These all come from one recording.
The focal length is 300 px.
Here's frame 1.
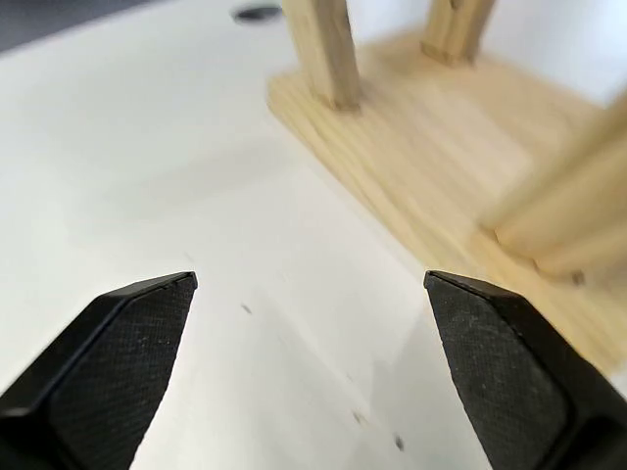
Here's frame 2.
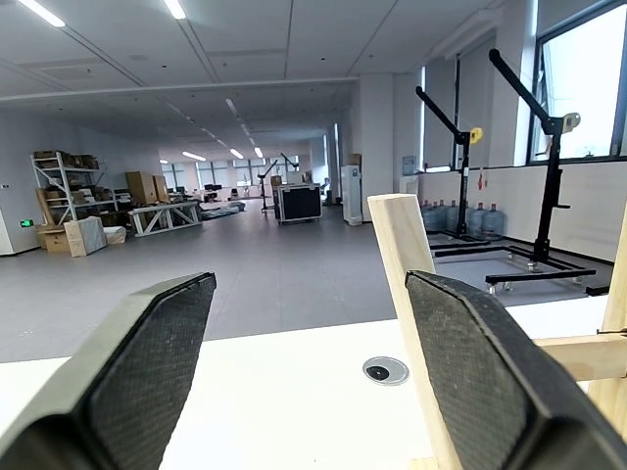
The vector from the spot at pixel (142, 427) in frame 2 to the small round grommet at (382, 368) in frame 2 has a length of 15 in.
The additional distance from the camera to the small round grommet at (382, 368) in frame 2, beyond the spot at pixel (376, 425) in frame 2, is 3 in.
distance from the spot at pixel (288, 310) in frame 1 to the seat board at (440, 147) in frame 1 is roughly 6 in
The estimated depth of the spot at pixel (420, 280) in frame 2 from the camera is 4 in.
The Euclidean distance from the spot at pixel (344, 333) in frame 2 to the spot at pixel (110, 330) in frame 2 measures 18 in.
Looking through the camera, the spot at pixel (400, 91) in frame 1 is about 10 in away.
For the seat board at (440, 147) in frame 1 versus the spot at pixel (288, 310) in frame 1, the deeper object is the seat board at (440, 147) in frame 1.
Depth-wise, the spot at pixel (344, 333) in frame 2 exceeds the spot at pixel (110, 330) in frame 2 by 17 in.
